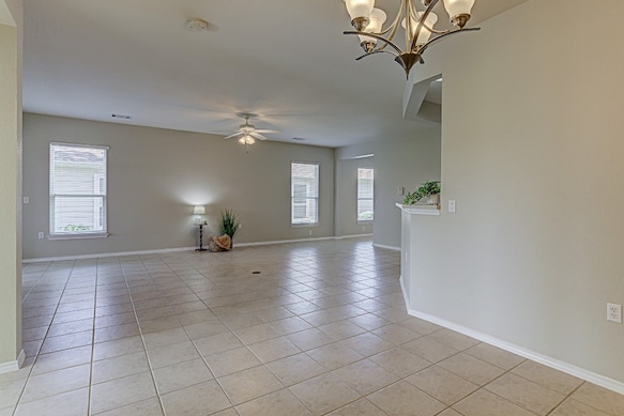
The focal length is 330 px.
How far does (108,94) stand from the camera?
15.8ft

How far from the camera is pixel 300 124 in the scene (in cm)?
663

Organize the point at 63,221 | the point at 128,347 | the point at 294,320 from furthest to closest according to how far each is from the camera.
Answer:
1. the point at 63,221
2. the point at 294,320
3. the point at 128,347

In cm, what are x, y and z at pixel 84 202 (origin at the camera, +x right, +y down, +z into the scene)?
(-448, -11, 655)

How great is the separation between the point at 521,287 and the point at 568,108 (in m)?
1.34

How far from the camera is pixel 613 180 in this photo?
82.4 inches

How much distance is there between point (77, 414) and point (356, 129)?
21.0 ft

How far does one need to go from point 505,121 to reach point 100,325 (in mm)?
4030

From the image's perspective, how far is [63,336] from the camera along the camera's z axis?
9.58ft

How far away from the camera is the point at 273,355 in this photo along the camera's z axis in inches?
101

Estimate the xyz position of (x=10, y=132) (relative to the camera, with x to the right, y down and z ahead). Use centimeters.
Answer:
(-202, -51, 223)

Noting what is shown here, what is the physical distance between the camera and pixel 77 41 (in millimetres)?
3180

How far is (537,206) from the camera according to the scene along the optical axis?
2455 mm

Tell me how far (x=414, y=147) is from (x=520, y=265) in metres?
5.23

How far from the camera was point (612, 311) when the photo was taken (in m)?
2.12

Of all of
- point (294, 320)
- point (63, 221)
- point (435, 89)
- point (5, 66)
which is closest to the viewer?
point (5, 66)

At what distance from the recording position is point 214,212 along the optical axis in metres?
7.91

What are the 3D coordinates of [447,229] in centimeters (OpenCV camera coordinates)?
(127, 20, 309)

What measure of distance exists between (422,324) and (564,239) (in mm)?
1439

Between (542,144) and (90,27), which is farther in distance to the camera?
(90,27)

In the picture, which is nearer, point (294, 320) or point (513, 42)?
point (513, 42)

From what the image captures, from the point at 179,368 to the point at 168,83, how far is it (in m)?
3.52

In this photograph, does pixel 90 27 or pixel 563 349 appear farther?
pixel 90 27
